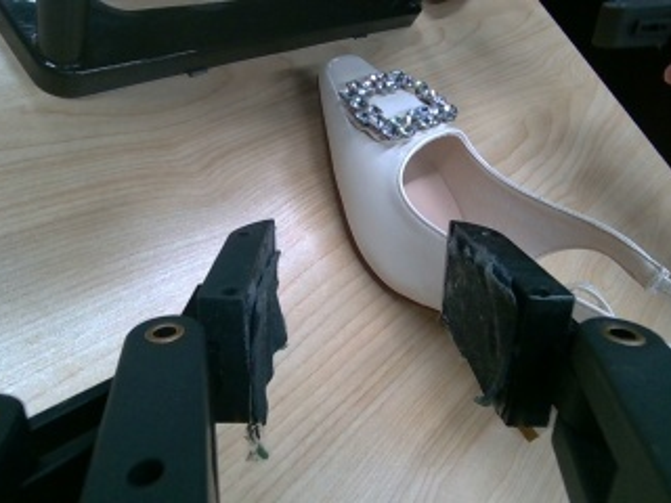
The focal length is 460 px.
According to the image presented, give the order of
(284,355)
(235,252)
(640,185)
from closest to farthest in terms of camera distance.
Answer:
(235,252) < (284,355) < (640,185)

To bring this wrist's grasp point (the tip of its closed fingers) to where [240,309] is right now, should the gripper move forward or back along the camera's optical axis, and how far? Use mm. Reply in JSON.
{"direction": "back", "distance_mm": 37}

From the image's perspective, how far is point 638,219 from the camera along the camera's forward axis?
0.395m

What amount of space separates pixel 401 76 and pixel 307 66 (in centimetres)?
5.9

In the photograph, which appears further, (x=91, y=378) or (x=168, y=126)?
(x=168, y=126)

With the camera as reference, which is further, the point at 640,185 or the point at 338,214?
the point at 640,185

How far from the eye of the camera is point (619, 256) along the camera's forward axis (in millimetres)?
190

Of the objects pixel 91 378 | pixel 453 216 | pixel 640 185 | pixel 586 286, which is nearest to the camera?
pixel 91 378

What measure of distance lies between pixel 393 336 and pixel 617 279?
0.709 ft

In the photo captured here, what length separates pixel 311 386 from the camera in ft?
0.593

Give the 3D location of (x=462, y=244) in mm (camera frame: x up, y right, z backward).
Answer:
(2, 28, -101)

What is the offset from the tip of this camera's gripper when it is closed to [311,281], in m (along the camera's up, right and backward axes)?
(-0.011, -0.016, -0.089)

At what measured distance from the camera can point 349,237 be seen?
0.732 feet

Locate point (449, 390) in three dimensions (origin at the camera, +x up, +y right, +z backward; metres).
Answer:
(-0.065, 0.053, -0.215)

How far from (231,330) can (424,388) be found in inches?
6.00

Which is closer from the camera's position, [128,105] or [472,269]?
[472,269]

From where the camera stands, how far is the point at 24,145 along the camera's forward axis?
6.38 inches

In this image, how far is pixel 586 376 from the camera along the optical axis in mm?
70

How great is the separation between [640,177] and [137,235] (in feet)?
1.484

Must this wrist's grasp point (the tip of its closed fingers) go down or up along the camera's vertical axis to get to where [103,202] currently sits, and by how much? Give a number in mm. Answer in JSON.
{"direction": "up", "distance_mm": 21}

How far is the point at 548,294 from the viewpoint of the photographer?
7.7 cm

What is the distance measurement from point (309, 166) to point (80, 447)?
7.17 inches

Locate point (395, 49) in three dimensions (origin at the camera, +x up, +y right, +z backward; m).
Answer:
(0.140, 0.041, -0.315)

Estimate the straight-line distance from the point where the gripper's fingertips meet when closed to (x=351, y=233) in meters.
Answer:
0.114

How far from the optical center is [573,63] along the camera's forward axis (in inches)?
18.59

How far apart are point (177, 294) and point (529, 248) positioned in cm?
16.5

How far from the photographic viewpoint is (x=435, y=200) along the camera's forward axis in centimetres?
25.9
